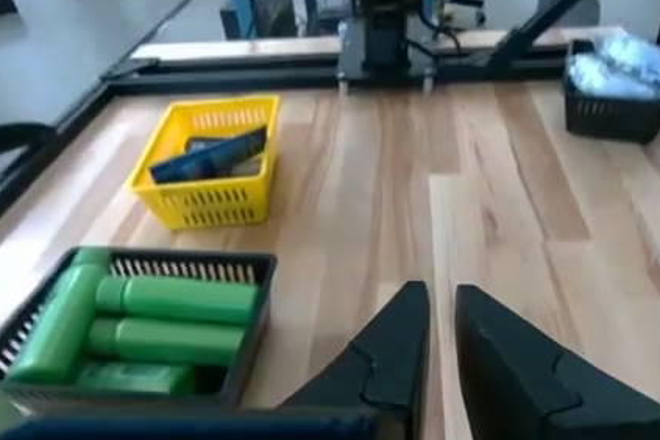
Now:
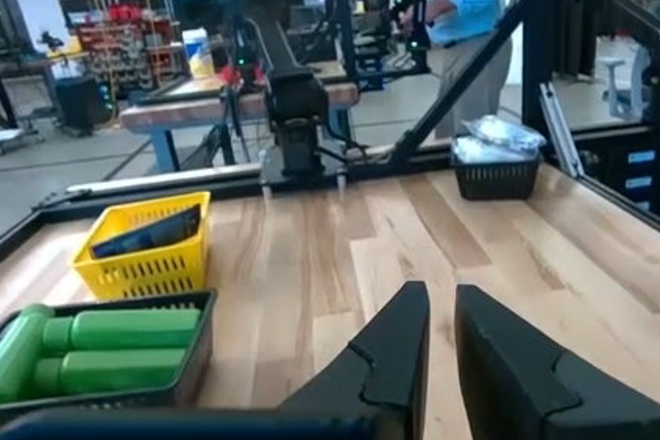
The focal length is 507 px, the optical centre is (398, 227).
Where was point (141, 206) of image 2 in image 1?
[205, 106]
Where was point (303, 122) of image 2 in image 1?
[392, 7]
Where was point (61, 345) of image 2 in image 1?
[115, 309]
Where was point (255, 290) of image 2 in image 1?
[319, 230]
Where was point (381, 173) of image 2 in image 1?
[475, 78]
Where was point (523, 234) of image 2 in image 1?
[633, 201]
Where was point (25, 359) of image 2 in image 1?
[78, 324]
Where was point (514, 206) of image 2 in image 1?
[628, 153]
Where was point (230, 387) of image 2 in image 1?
[285, 360]
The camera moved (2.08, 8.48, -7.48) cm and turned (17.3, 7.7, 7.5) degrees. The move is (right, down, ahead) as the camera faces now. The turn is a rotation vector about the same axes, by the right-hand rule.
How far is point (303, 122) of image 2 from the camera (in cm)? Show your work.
In image 1: (392, 7)
Lens distortion: small
Without the rotation = (392, 7) rotated by (-17.3, -7.7, -7.5) degrees = (309, 177)
Disparity in y = 177 - 122 = 55 px
Pixels from centre = 177 - 227 = -50 px
Depth = (focal length · move down - pixels from centre · move ahead) / disparity = (507 · 8.48 - (-50) · (-7.48)) / 55 = (4299.36 - 374) / 55 = 3925.36 / 55 = 71.4 cm
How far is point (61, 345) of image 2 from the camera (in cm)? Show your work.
In image 1: (115, 309)
Lens distortion: small
Without the rotation = (115, 309) rotated by (-17.3, -7.7, -7.5) degrees = (2, 549)
Disparity in y = 549 - 345 = 204 px
Pixels from centre = 549 - 227 = 322 px
Depth = (focal length · move down - pixels from centre · move ahead) / disparity = (507 · 8.48 - 322 · (-7.48)) / 204 = (4299.36 - (-2408.56)) / 204 = 6707.92 / 204 = 32.9 cm
